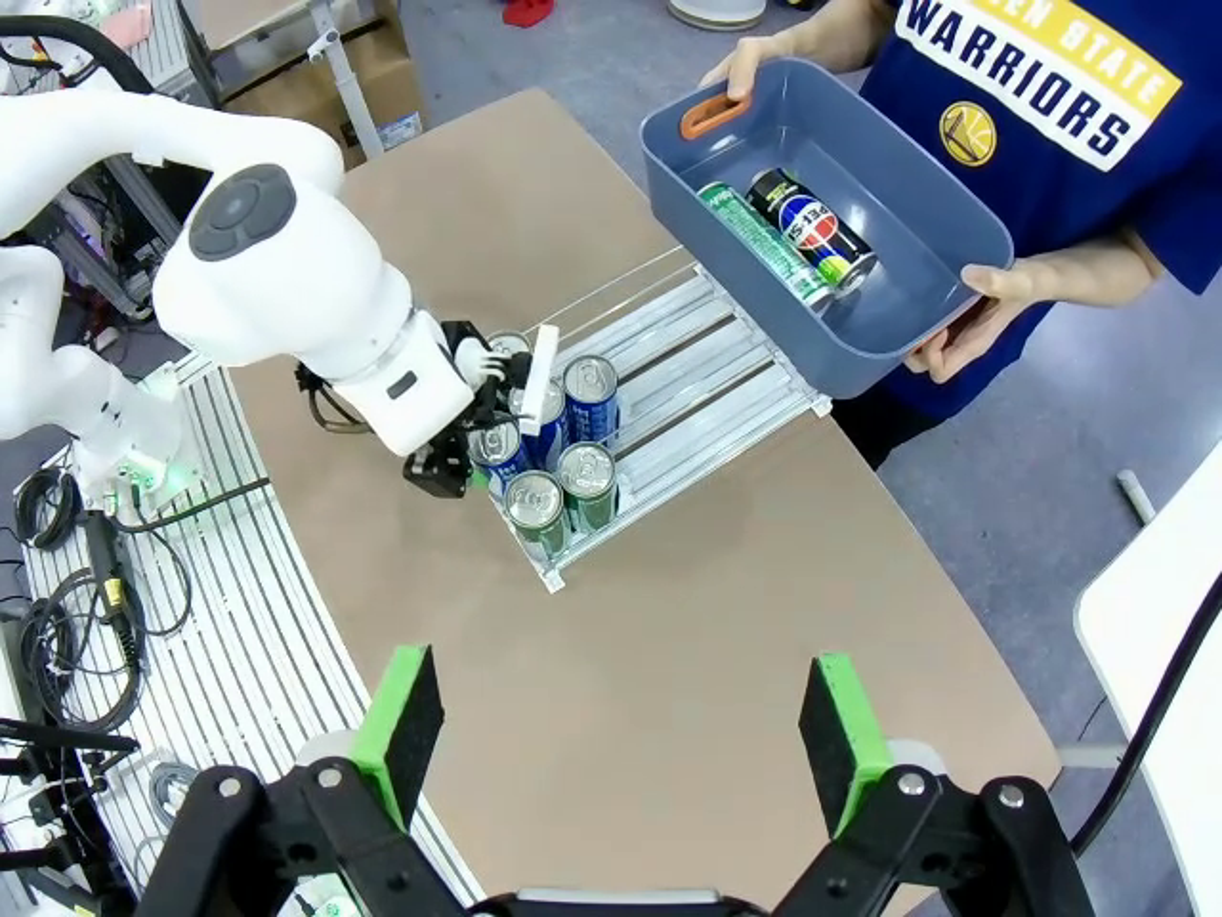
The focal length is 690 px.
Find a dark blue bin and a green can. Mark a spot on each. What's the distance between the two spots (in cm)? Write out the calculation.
Dark blue bin: pixel (808, 125), depth: about 57.5 cm
Green can: pixel (587, 467), depth: about 59.7 cm
Gap in the image plane: about 38.5 cm
Depth gap = 59.7 - 57.5 = 2.2 cm
Straight-line distance = sqrt(gap in the image plane^2 + depth gap^2) = sqrt(38.5^2 + 2.2^2) = 38.6 cm
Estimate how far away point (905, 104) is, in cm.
57.4
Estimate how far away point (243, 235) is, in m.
0.314
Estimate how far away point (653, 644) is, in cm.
68.2
